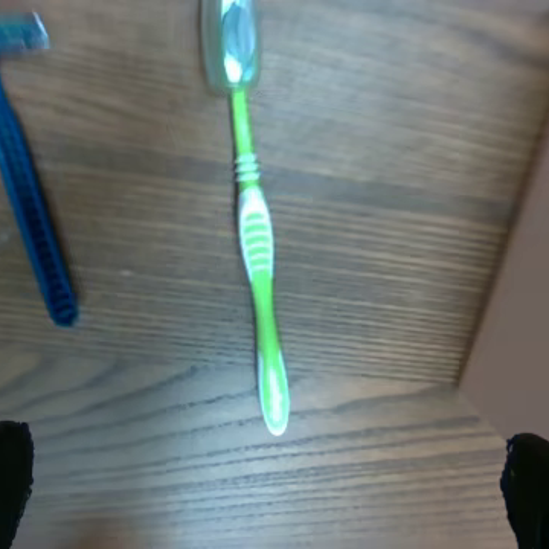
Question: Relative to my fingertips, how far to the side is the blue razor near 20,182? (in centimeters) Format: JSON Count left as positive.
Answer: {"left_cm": 9.1}

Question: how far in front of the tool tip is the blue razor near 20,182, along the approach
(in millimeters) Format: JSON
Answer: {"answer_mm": 110}

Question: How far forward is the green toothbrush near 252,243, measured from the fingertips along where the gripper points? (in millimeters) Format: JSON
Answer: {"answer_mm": 114}

